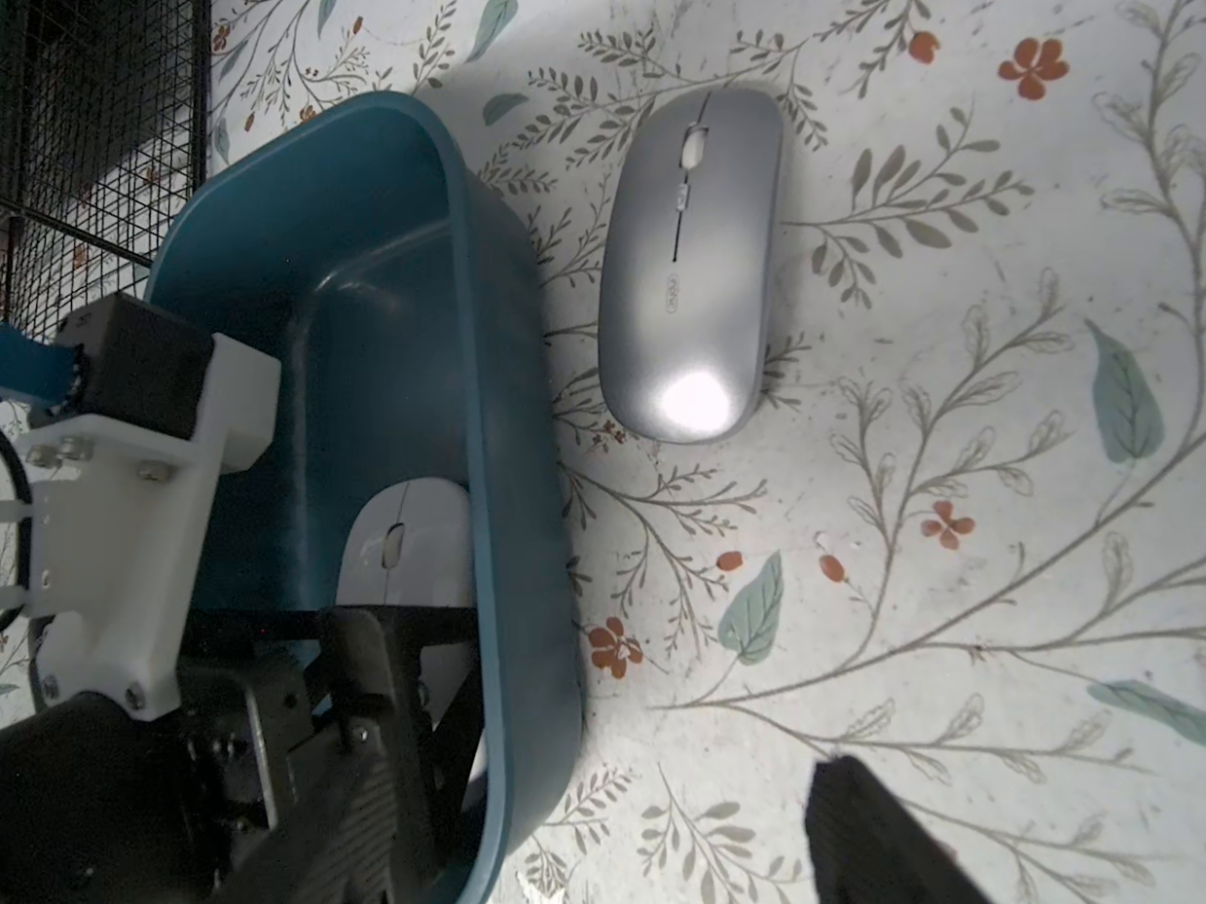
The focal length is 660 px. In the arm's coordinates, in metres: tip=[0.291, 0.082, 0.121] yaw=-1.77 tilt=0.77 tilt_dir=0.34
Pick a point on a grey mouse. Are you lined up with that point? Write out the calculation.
Grey mouse: pixel (694, 202)
Spot straight below the gripper: (782, 663)
Error right in the picture ≈ -0.016 m
Error up in the picture ≈ 0.131 m
Picture right, in the arm's axes = (cos(yaw), sin(yaw)) = (cos(-1.77), sin(-1.77)) = (-0.198, -0.980)
Picture up, in the arm's axes = (-sin(yaw), cos(yaw)) = (0.980, -0.198)
Move = error right × picture right + error up × picture up = -0.016 × (-0.198, -0.980) + 0.131 × (0.980, -0.198) = (0.132, -0.010) m
New position = tip + move = (0.291, 0.082) + (0.132, -0.010) = (0.423, 0.072) m
Length of the move = √(0.132² + (-0.010)²) = 0.132 m
Lined up (within 0.02 m)? 0.132 ≥ 0.02, so no
